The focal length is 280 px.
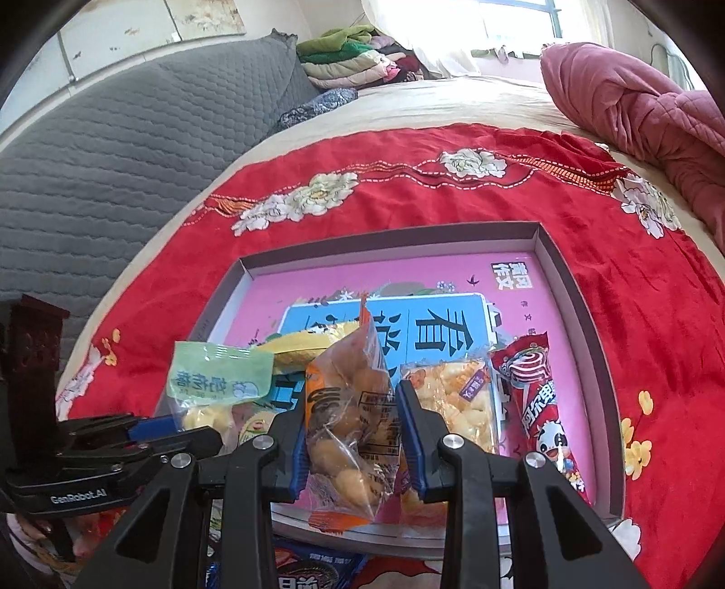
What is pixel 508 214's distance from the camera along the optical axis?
0.244 m

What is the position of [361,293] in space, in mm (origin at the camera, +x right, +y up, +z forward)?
(2, 20, 233)

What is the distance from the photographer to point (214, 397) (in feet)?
0.535

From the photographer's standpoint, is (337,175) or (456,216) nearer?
(456,216)

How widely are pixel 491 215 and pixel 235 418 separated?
28.9cm

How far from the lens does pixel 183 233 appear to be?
0.436 metres

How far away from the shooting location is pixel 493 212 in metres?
0.251

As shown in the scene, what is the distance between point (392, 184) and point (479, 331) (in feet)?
0.762

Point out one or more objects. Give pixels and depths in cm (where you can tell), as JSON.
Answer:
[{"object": "red cone wrapper", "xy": [538, 407], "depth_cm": 11.2}, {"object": "blue-wrapped snack", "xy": [311, 571]}, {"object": "grey headboard", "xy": [114, 135]}]

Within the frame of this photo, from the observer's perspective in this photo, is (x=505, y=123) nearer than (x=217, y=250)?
No

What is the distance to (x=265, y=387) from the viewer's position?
6.77 inches

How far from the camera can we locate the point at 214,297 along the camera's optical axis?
0.245 meters

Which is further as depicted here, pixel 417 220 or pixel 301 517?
pixel 417 220

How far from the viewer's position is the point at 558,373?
14.0 cm

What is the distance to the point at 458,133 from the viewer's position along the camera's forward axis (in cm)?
40.8

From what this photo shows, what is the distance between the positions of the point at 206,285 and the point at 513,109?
2.719 ft

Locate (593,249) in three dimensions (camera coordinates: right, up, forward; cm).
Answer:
(21.1, 6.1, 17.9)

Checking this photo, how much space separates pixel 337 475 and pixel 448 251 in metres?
0.203
